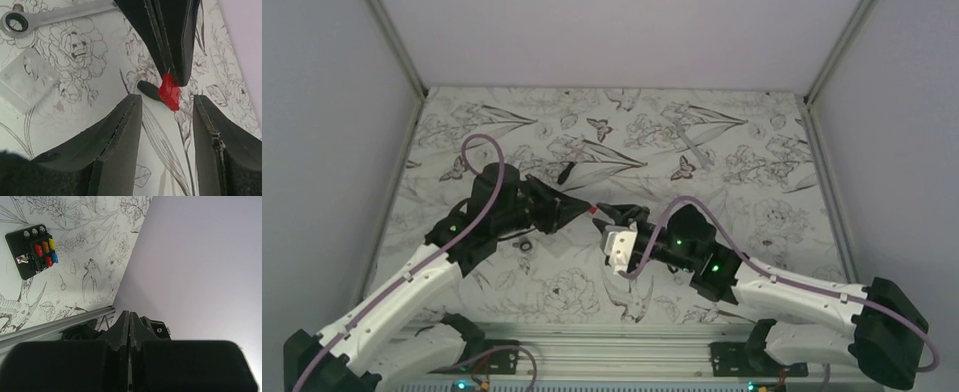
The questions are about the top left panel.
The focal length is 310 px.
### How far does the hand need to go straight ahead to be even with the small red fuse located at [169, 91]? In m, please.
0.007 m.

